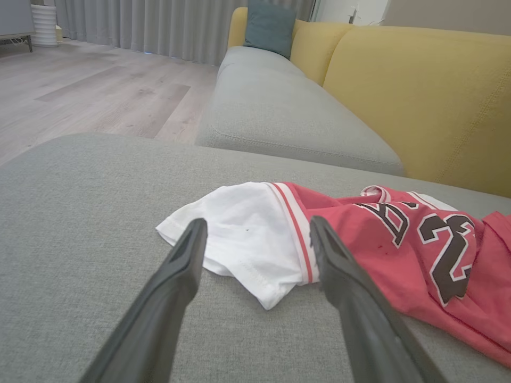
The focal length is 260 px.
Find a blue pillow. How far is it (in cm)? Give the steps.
Pixel: (270, 27)
Opposite edges: (246, 25), (292, 32)
Apparent size = sqrt((292 - 246)**2 + (32 - 25)**2) = 47 px
Real size ~ 44.0 cm
Depth = focal length * real size / apparent size = 260 * 44.0 / 47 = 243.4 cm
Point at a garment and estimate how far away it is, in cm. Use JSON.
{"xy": [459, 267], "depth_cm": 22.9}
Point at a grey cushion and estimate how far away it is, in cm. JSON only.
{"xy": [42, 249], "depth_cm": 21.8}
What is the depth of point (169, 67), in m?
2.783
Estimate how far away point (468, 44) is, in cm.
63.2
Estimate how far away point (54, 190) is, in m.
0.284
